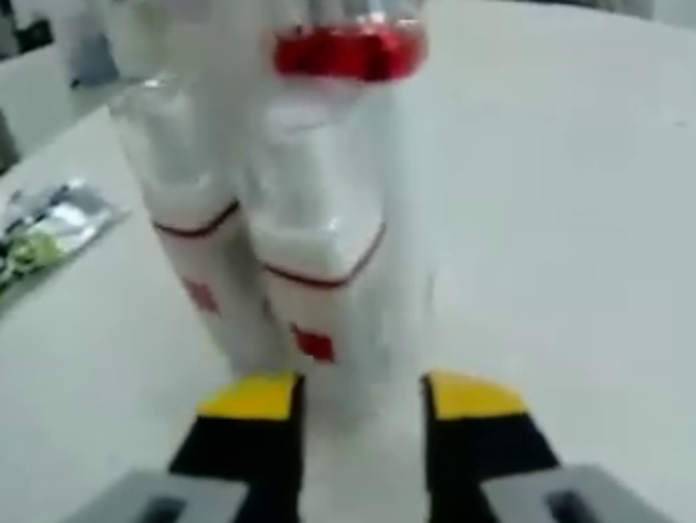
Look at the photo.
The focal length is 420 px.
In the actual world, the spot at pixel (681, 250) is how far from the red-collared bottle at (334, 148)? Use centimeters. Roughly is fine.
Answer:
Just about 22 cm.
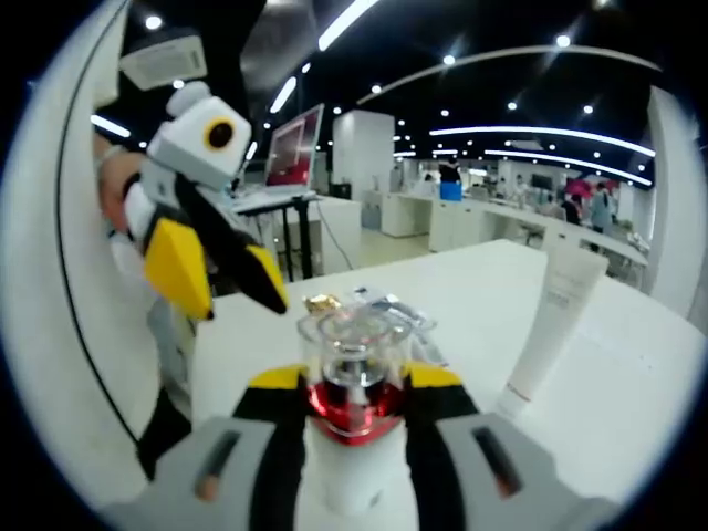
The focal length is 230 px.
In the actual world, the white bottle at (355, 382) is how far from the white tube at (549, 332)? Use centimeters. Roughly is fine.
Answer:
Just about 18 cm.
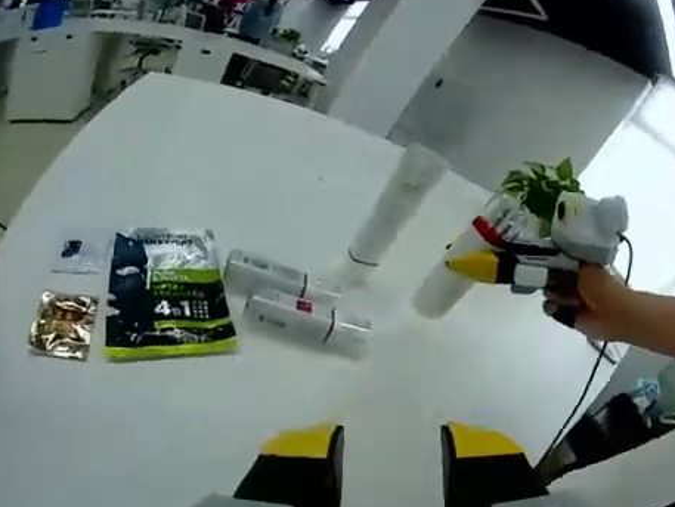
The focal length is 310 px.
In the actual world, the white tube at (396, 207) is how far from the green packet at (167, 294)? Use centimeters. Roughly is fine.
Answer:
Just about 25 cm.
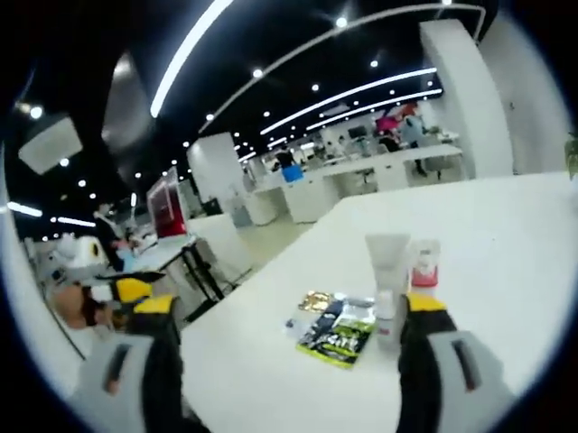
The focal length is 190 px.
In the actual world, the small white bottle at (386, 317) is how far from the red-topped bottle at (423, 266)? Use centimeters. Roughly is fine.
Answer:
Just about 8 cm.
